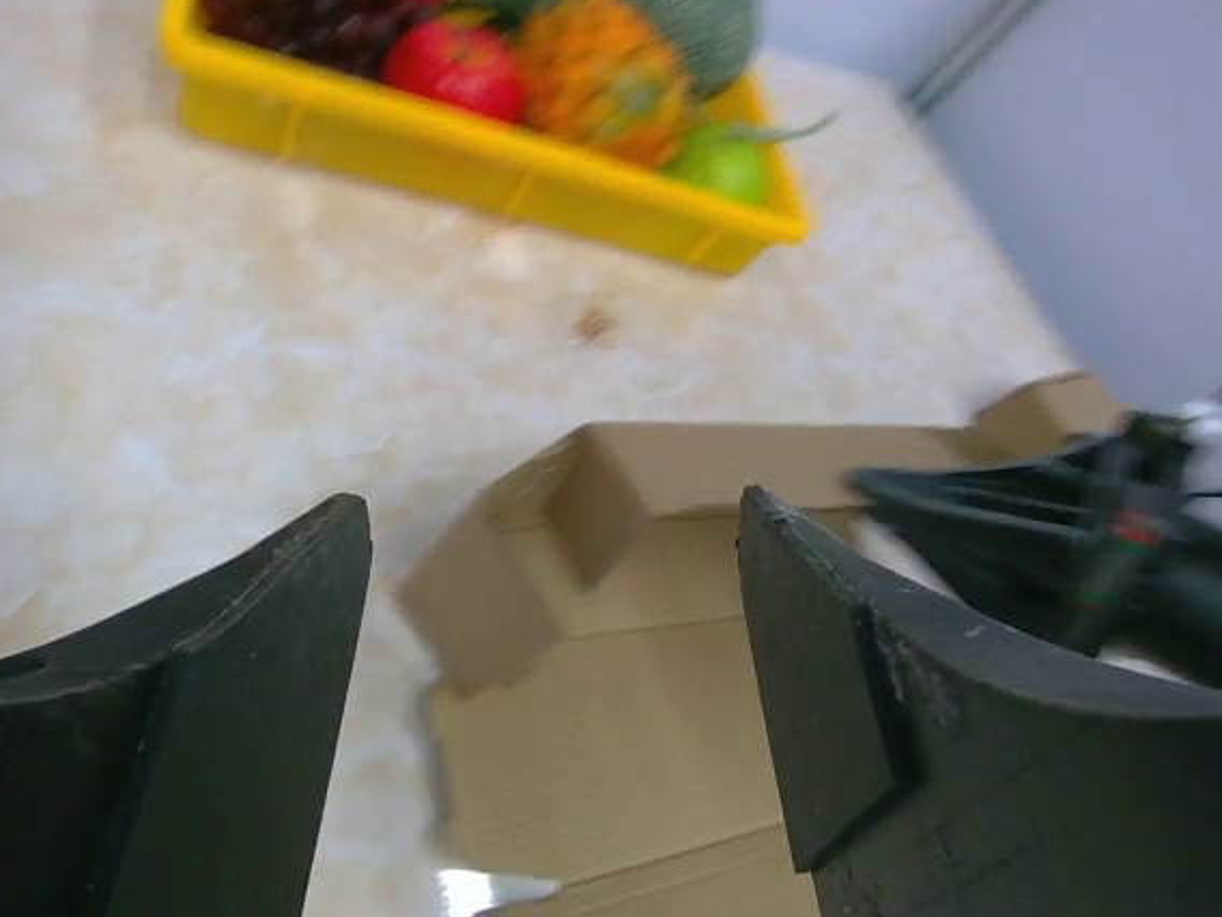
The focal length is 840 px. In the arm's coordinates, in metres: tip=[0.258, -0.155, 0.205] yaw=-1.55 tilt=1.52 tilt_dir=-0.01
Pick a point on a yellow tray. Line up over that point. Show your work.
Yellow tray: at (254, 100)
Going straight down, the gripper lands at: (303, 761)
Error right in the picture: about -0.082 m
Error up in the picture: about 0.269 m
Picture right, in the arm's axes = (cos(yaw), sin(yaw)) = (cos(-1.55), sin(-1.55)) = (0.021, -1.000)
Picture up, in the arm's axes = (-sin(yaw), cos(yaw)) = (1.000, 0.021)
Move = error right * picture right + error up * picture up = -0.082 * (0.021, -1.000) + 0.269 * (1.000, 0.021) = (0.267, 0.088) m
New position = tip + move = (0.258, -0.155) + (0.267, 0.088) = (0.525, -0.067) m
Distance to move = sqrt(0.267^2 + 0.088^2) = 0.281 m
Lined up already (within 0.02 m)? 0.281 >= 0.02, so no
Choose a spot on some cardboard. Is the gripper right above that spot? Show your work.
Cardboard: at (655, 791)
Going straight down, the gripper lands at: (303, 761)
Error right in the picture: about 0.143 m
Error up in the picture: about 0.005 m, after correcting for the viewing angle (in raw pixels, the point is below the landing spot)
Picture right, in the arm's axes = (cos(yaw), sin(yaw)) = (cos(-1.55), sin(-1.55)) = (0.021, -1.000)
Picture up, in the arm's axes = (-sin(yaw), cos(yaw)) = (1.000, 0.021)
Move = error right * picture right + error up * picture up = 0.143 * (0.021, -1.000) + 0.005 * (1.000, 0.021) = (0.008, -0.143) m
New position = tip + move = (0.258, -0.155) + (0.008, -0.143) = (0.266, -0.298) m
Distance to move = sqrt(0.008^2 + (-0.143)^2) = 0.143 m
Lined up (within 0.02 m)? 0.143 >= 0.02, so no
